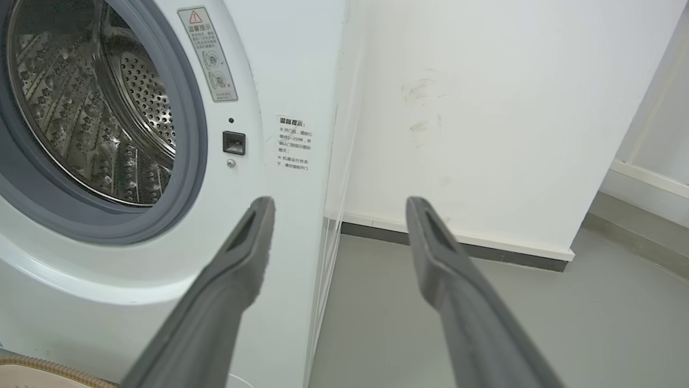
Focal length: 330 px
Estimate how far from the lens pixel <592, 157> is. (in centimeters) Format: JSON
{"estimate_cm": 86.0}

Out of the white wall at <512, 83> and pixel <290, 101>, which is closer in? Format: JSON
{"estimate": "pixel <290, 101>"}

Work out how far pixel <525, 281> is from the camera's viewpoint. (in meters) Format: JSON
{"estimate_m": 0.945}

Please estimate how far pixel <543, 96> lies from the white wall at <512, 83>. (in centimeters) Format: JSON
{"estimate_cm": 8.2}

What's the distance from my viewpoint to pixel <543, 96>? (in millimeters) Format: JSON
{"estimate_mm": 812}

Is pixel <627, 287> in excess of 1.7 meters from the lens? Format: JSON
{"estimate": false}

